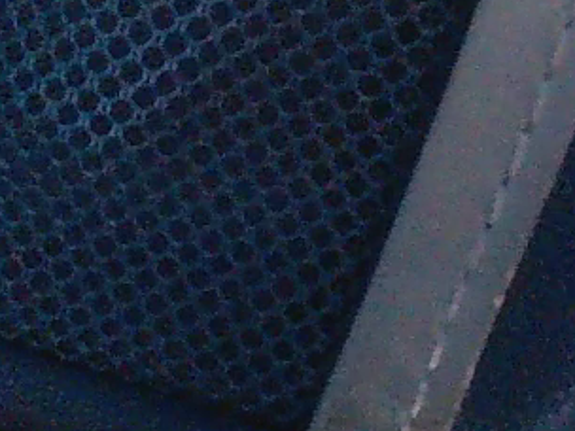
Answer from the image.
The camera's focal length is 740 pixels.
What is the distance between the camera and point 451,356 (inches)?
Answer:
3
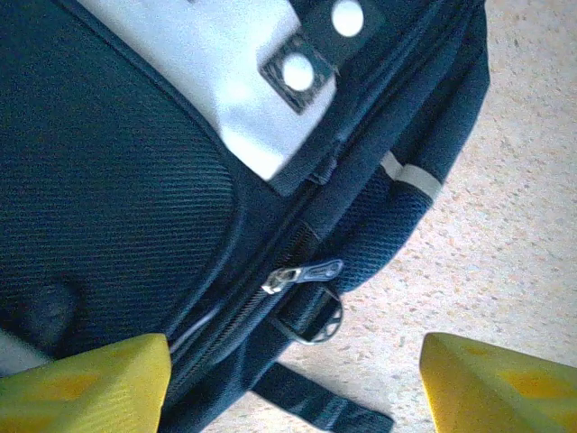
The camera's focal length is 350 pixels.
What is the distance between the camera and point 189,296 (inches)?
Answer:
6
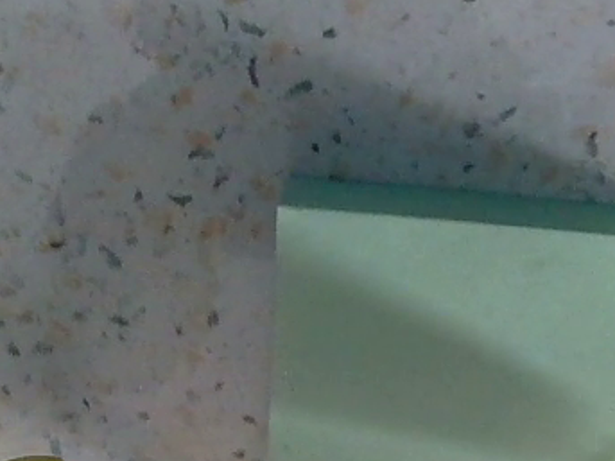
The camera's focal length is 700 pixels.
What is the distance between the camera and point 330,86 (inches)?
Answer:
3
